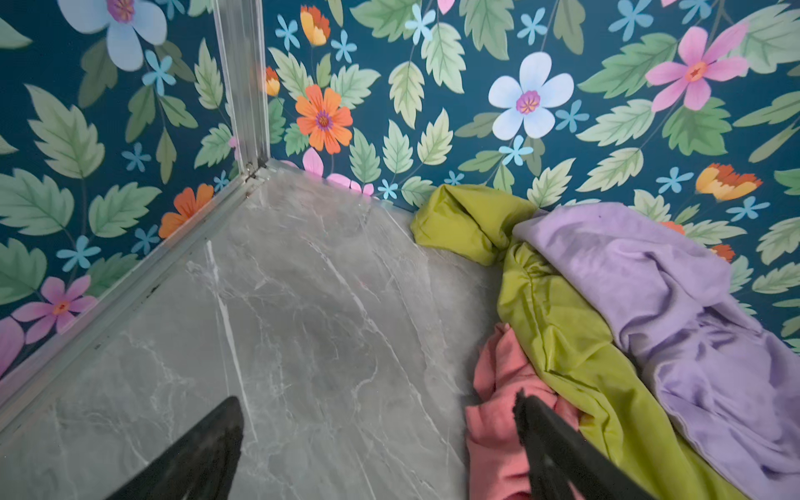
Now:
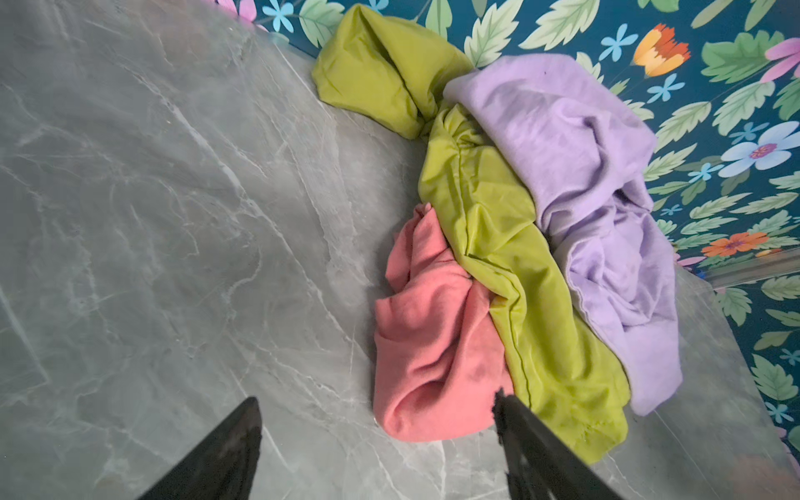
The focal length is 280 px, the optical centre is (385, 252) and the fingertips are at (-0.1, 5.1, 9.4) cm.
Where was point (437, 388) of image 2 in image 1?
[528, 496]
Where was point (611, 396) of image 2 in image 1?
out of view
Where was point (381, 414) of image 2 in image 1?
out of view
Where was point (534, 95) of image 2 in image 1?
[591, 236]
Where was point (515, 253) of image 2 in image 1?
[597, 372]
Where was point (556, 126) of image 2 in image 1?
[615, 261]
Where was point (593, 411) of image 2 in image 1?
out of view
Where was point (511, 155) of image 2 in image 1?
[577, 284]
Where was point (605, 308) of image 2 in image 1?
[726, 442]
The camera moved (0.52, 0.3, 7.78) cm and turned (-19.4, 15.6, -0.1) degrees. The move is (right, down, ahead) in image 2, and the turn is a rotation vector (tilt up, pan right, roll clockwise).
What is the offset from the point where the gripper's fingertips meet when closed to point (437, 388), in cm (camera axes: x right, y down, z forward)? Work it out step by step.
Match in image 1: (528, 496)
Lens distortion: small, but non-square pixels can throw off triangulation
Depth: about 18.4 cm
Right of the camera: about 3.4 cm
Down from the camera: about 8.4 cm
Offset = (right, down, depth) - fingertips = (3.4, 8.4, 18.4) - (-0.1, 5.1, 9.4) = (3.5, 3.3, 9.0) cm
Between the fingers? no
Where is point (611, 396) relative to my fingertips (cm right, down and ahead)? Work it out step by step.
Match in image 1: out of view, so can't triangulate
Depth: about 22.7 cm
Right of the camera: about 18.4 cm
Down from the camera: about 10.9 cm
Offset = (right, down, depth) - fingertips = (18.4, 10.9, 22.7) - (-0.1, 5.1, 9.4) = (18.5, 5.8, 13.3) cm
Between the fingers? no
